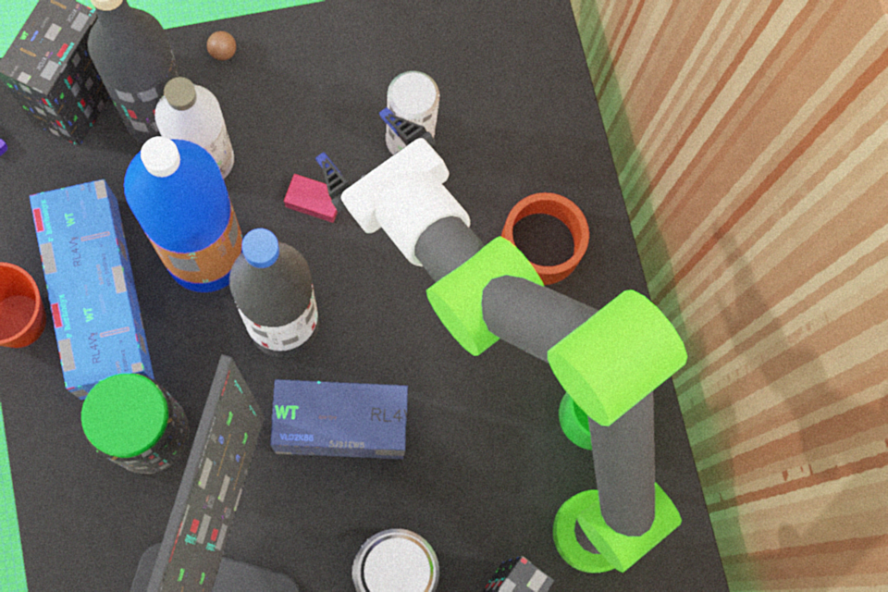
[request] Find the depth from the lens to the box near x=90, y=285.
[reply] About 1.28 m from the camera.
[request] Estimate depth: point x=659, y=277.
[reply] Roughly 1.46 m.
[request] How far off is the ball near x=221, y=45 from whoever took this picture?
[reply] Somewhere near 1.39 m.
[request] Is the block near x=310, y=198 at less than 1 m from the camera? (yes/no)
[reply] No
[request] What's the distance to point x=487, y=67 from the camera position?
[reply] Close to 1.44 m.
